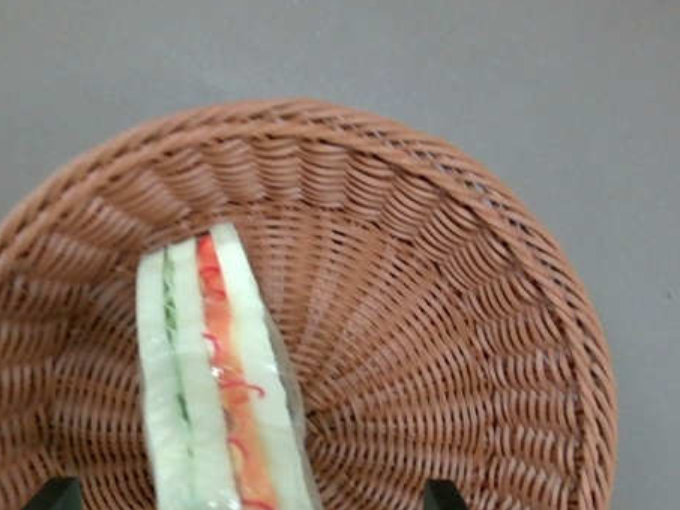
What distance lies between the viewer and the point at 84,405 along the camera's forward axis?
0.27 meters

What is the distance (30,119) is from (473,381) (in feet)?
0.82

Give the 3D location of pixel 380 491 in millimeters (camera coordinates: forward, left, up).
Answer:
(285, -20, -119)

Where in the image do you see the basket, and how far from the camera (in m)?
[446,326], 0.286 m

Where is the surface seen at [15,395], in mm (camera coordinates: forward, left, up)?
(248, 146, -63)

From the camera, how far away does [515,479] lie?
27.8cm

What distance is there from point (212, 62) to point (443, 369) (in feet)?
0.61

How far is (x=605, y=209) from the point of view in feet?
1.02

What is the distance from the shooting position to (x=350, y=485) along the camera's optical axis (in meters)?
0.28

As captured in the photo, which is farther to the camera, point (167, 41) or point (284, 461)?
point (167, 41)

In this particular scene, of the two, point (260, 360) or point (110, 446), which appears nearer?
point (260, 360)

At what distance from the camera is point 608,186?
0.31m

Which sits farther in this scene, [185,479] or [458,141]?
[458,141]

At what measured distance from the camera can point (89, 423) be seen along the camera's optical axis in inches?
10.57

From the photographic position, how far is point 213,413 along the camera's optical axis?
192mm

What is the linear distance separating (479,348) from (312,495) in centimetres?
13.0

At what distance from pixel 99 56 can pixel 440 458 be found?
0.26 metres

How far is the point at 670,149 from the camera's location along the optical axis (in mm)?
313

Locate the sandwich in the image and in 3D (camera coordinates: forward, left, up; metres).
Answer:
(222, 416), at (0.191, 0.040, -0.055)
